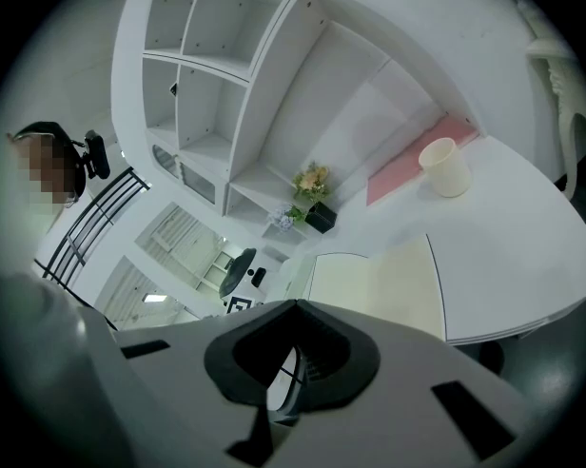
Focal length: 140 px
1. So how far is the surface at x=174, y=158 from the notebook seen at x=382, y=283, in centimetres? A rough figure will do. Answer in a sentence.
Measured in 3D, the distance from the surface at x=174, y=158 to the notebook seen at x=382, y=283 is 98 cm.
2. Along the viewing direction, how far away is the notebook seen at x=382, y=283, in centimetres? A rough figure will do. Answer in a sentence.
The distance from the camera to the notebook seen at x=382, y=283 is 26 cm.
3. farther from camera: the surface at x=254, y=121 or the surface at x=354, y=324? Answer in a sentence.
Of the surface at x=254, y=121 and the surface at x=354, y=324, the camera is farther from the surface at x=254, y=121.
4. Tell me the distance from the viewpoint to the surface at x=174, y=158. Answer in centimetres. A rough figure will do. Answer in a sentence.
The surface at x=174, y=158 sits 57 cm from the camera.
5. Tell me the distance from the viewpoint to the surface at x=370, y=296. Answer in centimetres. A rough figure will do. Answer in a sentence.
Seen from the camera, the surface at x=370, y=296 lies at a depth of 27 cm.
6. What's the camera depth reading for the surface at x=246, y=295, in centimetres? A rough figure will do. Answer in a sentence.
The distance from the camera to the surface at x=246, y=295 is 106 cm.
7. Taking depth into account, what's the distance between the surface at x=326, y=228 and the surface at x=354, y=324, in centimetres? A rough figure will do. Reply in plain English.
Straight-line distance, the surface at x=326, y=228 to the surface at x=354, y=324: 62 cm.
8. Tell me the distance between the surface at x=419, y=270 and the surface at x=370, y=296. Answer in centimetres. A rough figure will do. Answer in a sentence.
The distance separating the surface at x=419, y=270 and the surface at x=370, y=296 is roughly 11 cm.
